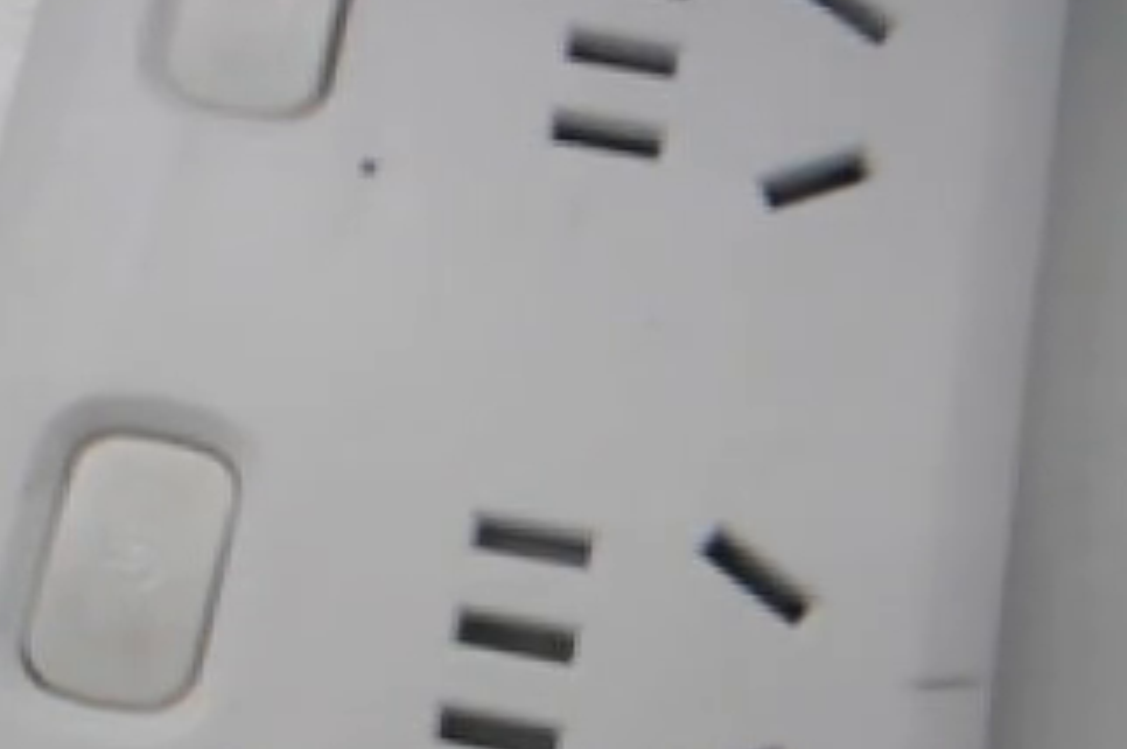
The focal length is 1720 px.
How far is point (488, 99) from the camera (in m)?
0.104
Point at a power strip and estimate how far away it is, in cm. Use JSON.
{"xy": [411, 736], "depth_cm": 9.4}
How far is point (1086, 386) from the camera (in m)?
0.148
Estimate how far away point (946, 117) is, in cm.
10.4
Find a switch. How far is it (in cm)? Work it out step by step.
Pixel: (141, 537)
Opposite edges: (99, 700), (164, 442)
Apparent size = √((164 − 99)² + (700 − 442)²) = 266 px
True size ≈ 1.5 cm
Depth = focal length × true size ÷ apparent size = 1720 × 1.5 ÷ 266 = 9.7 cm
